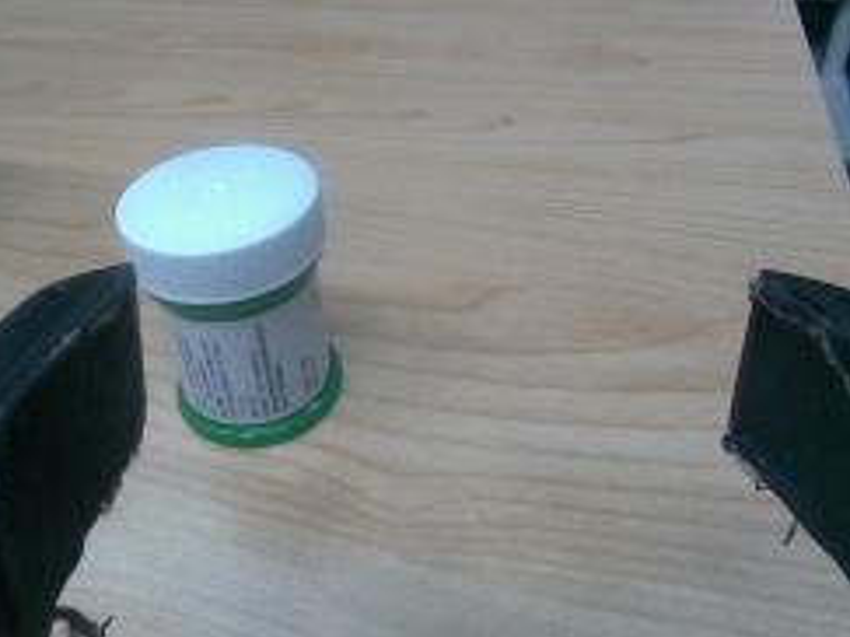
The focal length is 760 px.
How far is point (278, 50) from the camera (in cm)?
35.0
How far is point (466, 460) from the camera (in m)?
0.162
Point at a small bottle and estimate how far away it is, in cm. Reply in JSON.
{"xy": [222, 208], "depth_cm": 14.7}
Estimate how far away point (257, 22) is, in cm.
38.2
